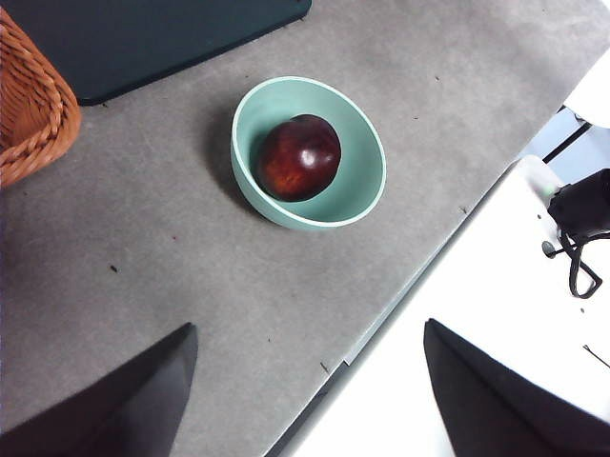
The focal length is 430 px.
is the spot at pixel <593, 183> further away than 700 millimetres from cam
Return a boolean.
False
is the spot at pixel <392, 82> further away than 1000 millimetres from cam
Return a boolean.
False
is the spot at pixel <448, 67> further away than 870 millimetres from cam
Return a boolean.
False
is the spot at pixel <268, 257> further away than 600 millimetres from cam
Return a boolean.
False
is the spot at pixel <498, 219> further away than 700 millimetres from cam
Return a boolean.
False
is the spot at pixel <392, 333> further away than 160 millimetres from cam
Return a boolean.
True
